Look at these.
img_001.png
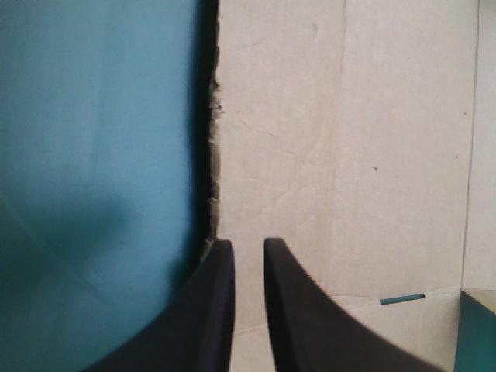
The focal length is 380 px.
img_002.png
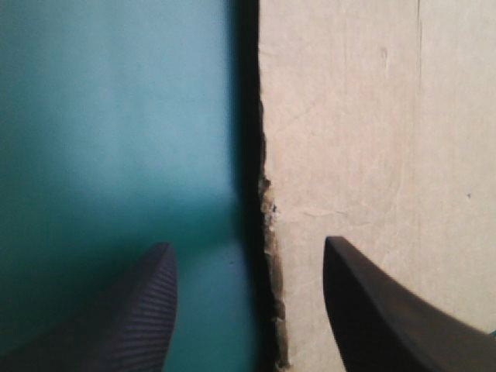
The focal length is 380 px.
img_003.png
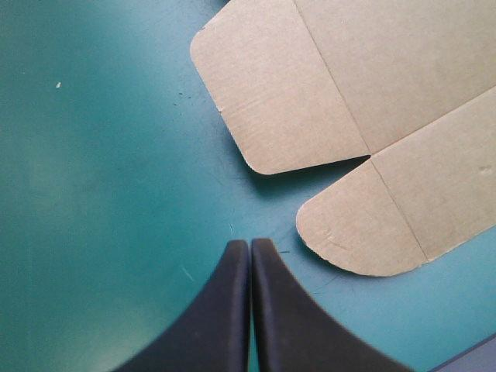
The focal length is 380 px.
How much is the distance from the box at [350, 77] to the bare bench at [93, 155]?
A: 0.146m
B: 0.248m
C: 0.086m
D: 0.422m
B

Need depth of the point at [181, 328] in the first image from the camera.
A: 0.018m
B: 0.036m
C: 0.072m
C

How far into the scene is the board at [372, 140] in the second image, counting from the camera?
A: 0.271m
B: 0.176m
B

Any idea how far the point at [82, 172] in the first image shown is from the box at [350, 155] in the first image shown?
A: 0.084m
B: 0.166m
B

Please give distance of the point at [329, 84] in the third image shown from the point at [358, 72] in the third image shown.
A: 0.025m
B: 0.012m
A

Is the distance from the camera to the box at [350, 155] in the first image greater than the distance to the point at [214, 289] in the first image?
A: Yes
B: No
A

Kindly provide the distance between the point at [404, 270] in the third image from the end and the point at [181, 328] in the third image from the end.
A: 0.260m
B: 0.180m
A

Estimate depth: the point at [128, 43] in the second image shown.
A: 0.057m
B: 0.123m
B

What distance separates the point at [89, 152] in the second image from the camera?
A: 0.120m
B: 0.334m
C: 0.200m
A

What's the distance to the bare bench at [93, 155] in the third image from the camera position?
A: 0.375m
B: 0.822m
A

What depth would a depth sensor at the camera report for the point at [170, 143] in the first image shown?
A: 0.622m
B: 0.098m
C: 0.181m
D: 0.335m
C

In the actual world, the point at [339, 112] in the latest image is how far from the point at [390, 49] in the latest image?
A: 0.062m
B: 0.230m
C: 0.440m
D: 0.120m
A

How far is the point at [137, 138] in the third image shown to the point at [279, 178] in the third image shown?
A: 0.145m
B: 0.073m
A

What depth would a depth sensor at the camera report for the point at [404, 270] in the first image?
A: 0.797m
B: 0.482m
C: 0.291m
C

